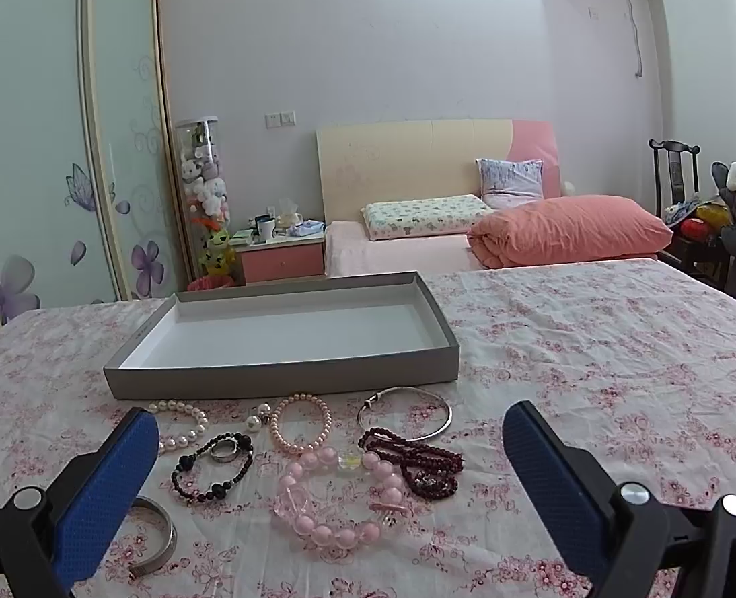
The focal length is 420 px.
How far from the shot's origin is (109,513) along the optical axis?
7.1 cm

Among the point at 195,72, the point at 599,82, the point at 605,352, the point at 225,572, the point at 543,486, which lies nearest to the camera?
the point at 543,486

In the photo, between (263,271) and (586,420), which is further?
(263,271)

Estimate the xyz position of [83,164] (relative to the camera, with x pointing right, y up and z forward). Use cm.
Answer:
(-113.1, 54.1, 131.8)

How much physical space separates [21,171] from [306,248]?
56.30 inches

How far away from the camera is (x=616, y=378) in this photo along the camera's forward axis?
12.75 inches

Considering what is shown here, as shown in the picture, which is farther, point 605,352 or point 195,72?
point 195,72

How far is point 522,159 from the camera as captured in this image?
2.328 metres

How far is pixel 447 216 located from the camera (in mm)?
1991

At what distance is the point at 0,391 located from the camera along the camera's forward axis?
1.111 feet

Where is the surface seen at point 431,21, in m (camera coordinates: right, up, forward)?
(0.418, 1.652, 2.073)

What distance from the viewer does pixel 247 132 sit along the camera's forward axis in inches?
87.39

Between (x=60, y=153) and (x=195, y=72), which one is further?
(x=195, y=72)

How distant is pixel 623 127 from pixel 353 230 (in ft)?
6.931

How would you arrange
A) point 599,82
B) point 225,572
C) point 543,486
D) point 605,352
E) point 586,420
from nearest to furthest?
point 543,486
point 225,572
point 586,420
point 605,352
point 599,82

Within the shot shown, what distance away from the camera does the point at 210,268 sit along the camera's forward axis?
7.407 feet

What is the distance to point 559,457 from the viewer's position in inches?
3.22

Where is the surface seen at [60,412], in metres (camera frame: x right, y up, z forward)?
(-0.299, -0.115, 0.316)

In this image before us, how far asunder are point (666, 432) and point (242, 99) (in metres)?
2.475

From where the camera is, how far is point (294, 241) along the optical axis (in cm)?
211.3

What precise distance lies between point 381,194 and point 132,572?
2313 mm

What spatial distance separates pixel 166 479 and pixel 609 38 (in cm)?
331.3

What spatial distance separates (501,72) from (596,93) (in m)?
0.749
